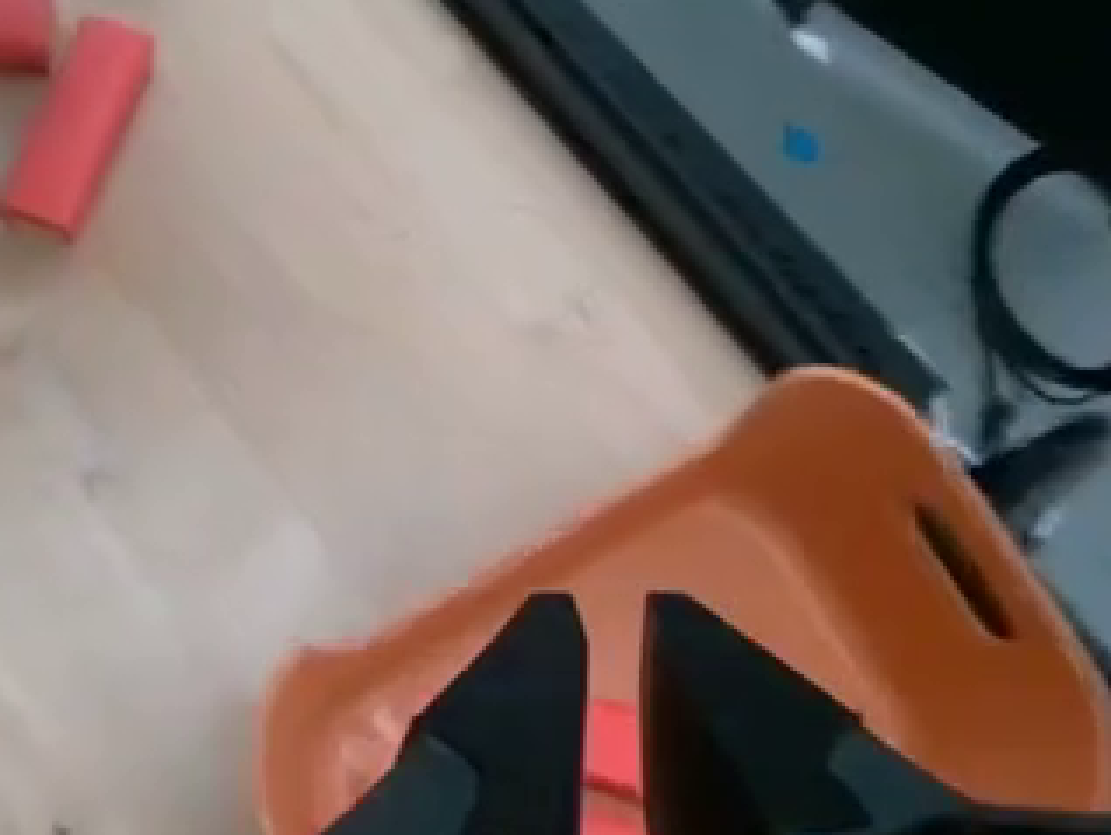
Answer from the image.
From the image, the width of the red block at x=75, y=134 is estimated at one inch.
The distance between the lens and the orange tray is fourteen inches.
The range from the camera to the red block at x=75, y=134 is fourteen inches.
